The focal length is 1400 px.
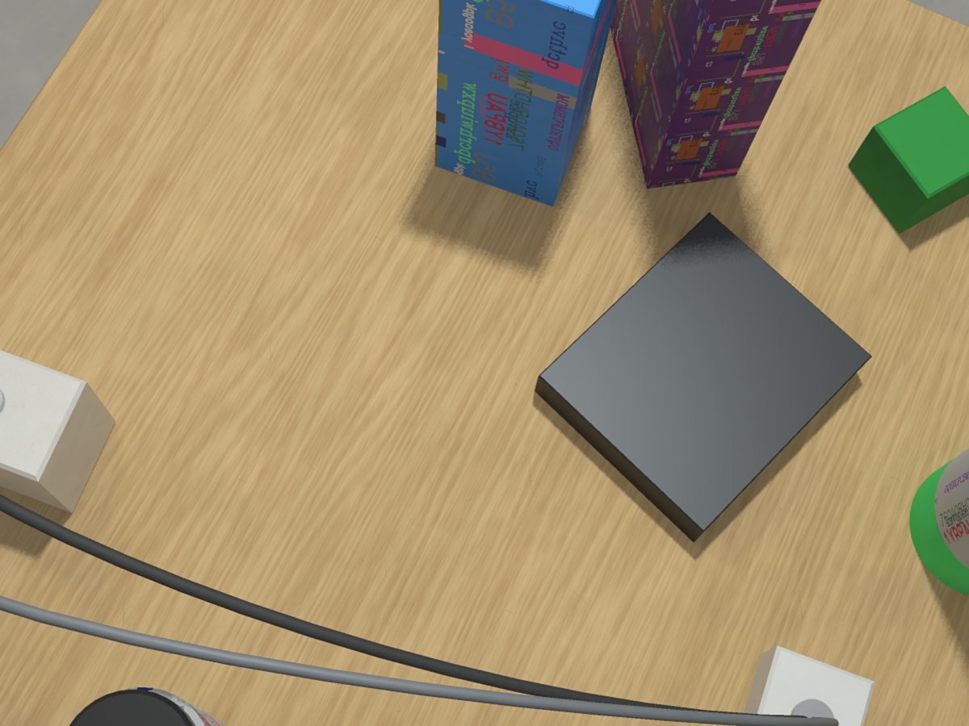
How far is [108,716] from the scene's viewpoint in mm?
578

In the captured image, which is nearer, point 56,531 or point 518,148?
point 56,531

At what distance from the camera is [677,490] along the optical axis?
73.6 centimetres

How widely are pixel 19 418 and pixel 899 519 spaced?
46.6cm

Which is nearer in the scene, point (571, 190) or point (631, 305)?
point (631, 305)

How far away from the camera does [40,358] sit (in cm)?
77.4

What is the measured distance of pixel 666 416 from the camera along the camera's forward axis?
0.75 m

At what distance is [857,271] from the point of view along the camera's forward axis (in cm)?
81.2

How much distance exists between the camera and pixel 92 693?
0.72 m

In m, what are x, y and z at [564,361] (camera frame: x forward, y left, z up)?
(0.756, -0.043, 0.001)

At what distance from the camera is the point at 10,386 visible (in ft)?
2.27

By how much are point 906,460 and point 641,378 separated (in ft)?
0.52

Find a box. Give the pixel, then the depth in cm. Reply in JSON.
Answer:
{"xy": [700, 375], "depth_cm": 75.7}

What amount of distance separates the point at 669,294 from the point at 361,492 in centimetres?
20.0

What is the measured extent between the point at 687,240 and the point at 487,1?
0.667 ft

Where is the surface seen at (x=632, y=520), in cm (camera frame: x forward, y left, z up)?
(76.0, -8.0, -8.6)

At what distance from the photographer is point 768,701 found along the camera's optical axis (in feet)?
2.27
